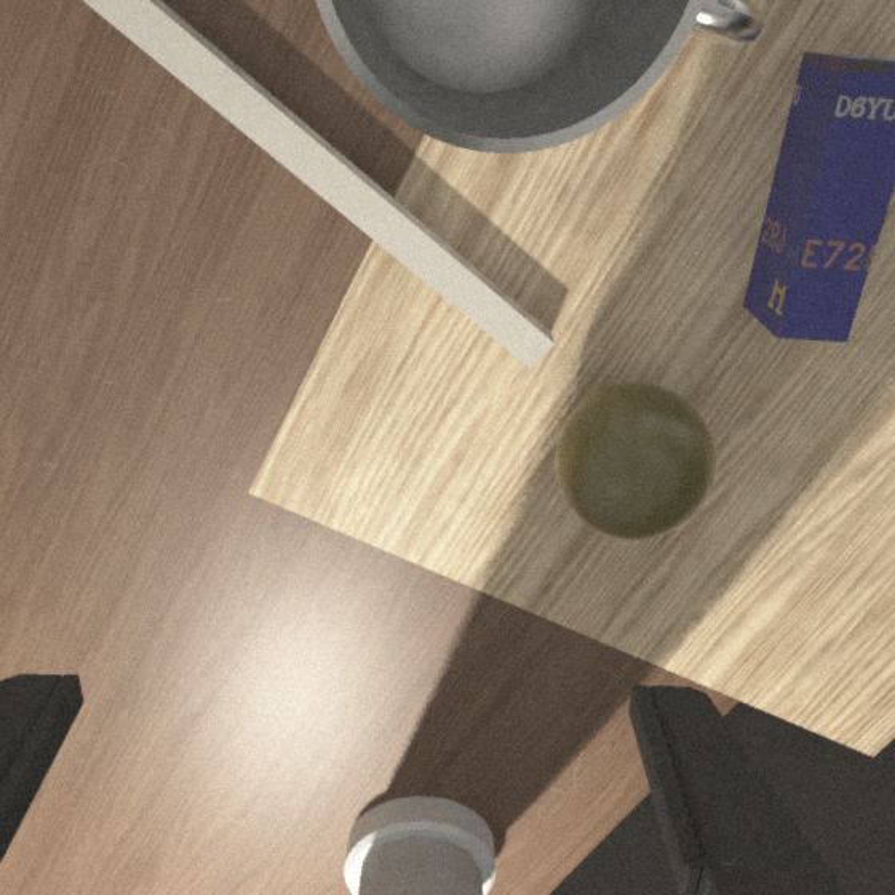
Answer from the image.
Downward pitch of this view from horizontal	62°
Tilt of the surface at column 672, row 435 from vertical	41°
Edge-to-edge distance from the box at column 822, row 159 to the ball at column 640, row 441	42 mm
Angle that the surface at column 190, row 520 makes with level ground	0°
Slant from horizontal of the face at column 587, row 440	64°
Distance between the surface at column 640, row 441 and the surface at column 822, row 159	119 mm
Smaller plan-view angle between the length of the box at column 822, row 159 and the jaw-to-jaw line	88°
